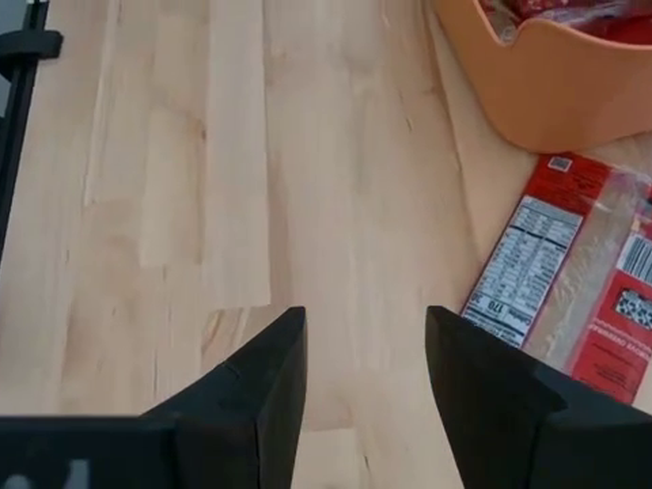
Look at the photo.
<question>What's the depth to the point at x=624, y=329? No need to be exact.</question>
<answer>25 cm</answer>
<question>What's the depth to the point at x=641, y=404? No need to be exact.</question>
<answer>25 cm</answer>
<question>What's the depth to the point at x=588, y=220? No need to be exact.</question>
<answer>28 cm</answer>
